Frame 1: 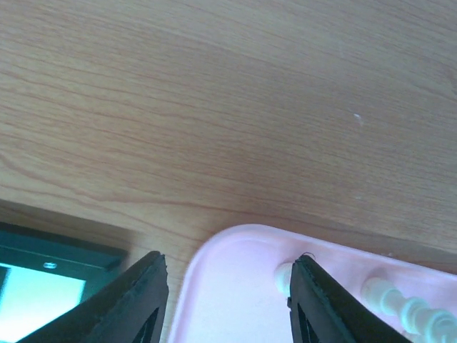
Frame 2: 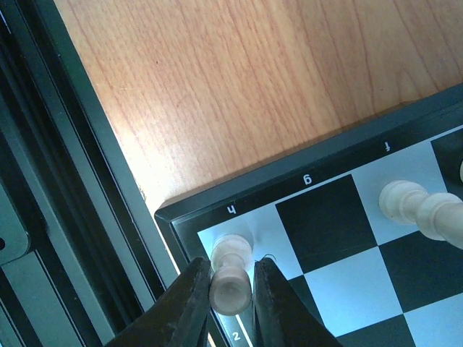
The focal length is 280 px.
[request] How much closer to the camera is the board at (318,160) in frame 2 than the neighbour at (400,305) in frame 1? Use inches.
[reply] 0.9
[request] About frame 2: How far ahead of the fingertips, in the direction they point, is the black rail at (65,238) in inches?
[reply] 1.4
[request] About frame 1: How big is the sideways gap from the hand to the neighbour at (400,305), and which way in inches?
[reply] right 3.2
